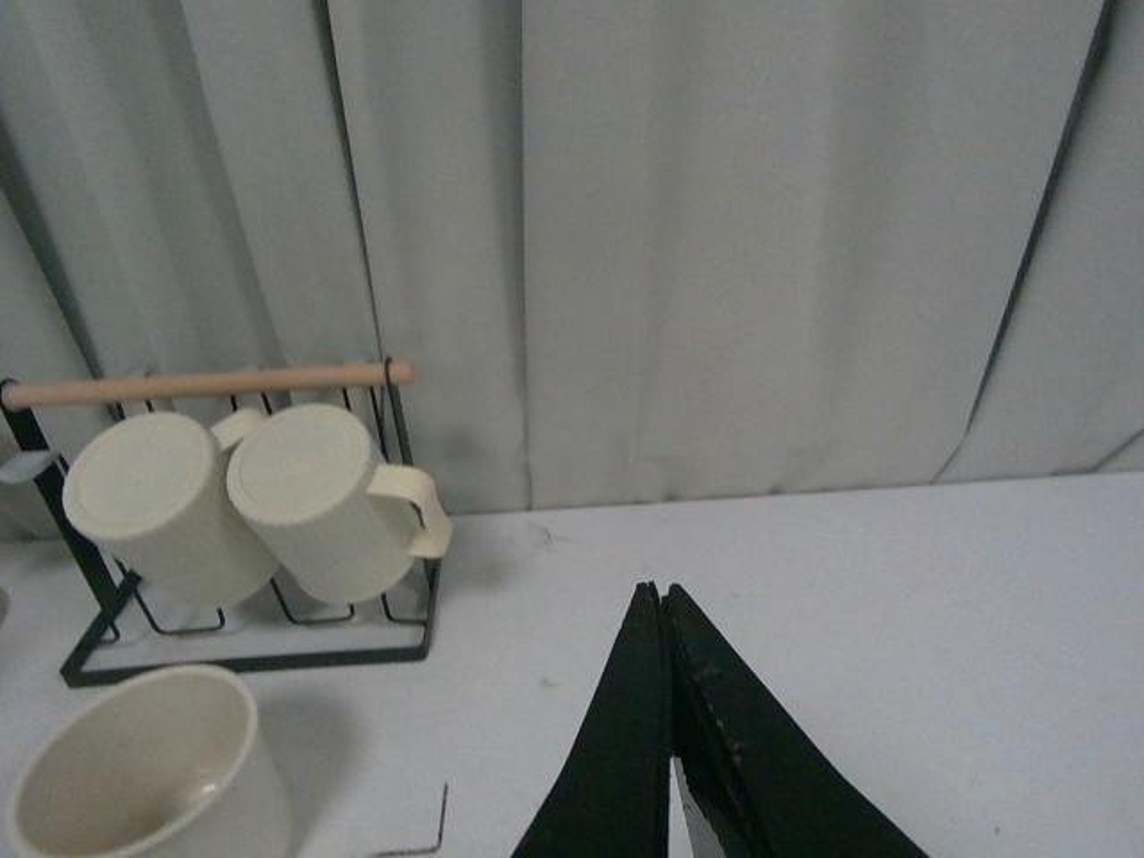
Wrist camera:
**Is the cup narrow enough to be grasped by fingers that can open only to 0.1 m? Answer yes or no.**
yes

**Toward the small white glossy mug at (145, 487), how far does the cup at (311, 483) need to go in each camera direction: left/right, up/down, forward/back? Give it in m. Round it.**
left 0.08 m, down 0.00 m, back 0.00 m

